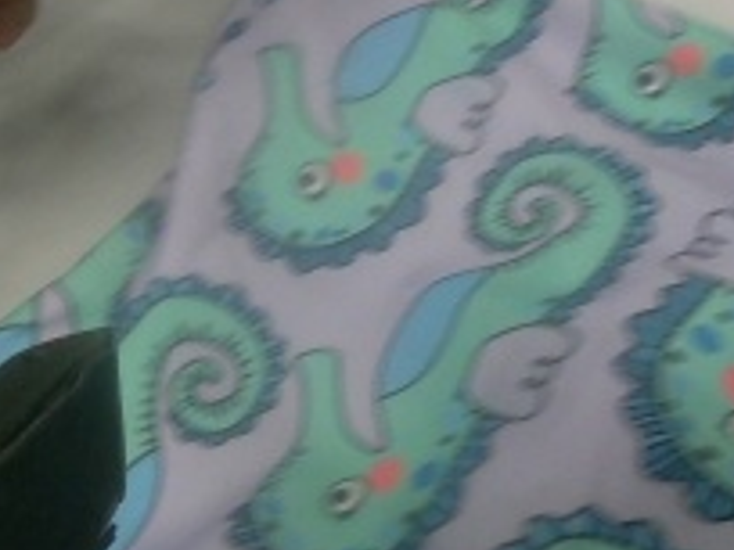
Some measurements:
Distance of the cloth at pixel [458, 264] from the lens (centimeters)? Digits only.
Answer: 18
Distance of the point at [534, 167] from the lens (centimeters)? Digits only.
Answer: 20
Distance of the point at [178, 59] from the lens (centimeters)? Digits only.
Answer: 27
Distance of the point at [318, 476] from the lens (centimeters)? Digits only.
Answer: 16
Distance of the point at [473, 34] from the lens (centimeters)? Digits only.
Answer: 22
